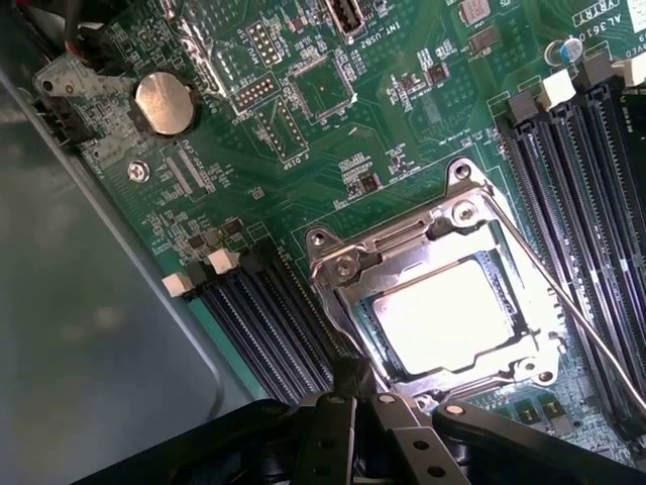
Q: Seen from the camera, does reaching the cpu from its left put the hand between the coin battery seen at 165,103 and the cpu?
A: yes
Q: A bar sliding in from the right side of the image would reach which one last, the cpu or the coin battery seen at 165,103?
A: the coin battery
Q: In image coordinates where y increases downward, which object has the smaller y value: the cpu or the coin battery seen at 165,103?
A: the coin battery
